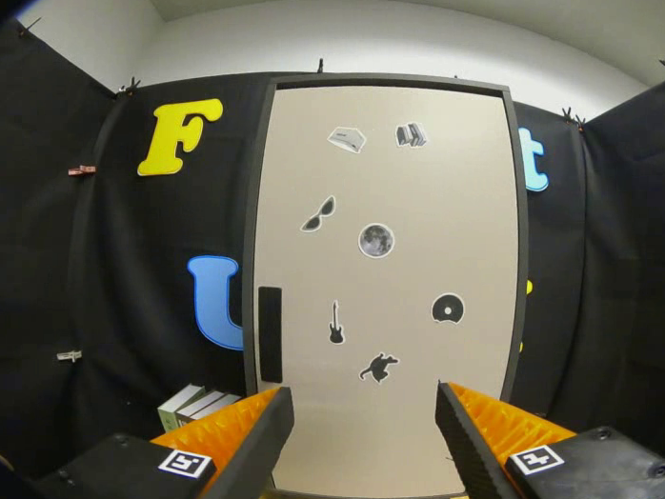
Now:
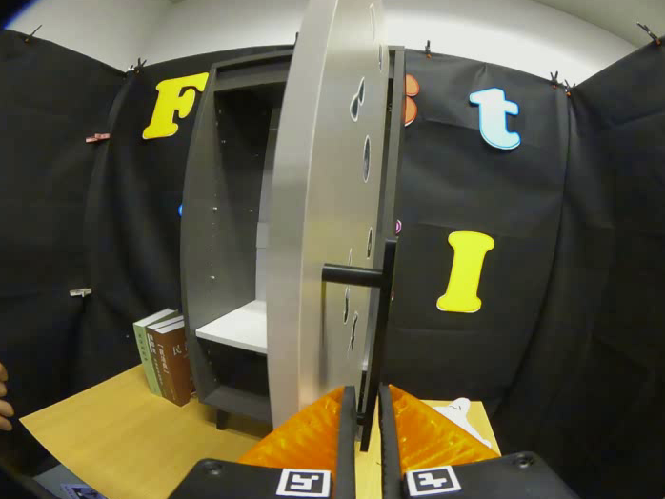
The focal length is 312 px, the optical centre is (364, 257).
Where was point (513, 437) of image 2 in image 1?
hidden
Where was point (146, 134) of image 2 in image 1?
[142, 170]
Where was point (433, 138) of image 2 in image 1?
hidden
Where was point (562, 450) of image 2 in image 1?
hidden
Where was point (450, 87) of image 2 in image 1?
hidden
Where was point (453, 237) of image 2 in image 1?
hidden
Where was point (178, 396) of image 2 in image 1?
hidden
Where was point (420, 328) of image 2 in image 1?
hidden
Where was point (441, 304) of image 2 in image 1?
hidden
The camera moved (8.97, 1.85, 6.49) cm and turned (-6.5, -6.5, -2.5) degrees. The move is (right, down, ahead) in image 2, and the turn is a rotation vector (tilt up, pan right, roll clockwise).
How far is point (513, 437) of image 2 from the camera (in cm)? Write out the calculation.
In image 1: hidden, so can't triangulate
Depth ≈ 95.5 cm
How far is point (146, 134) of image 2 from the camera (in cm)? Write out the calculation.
In image 1: (142, 170)
Lens distortion: too large to triangulate
Depth ≈ 84.3 cm
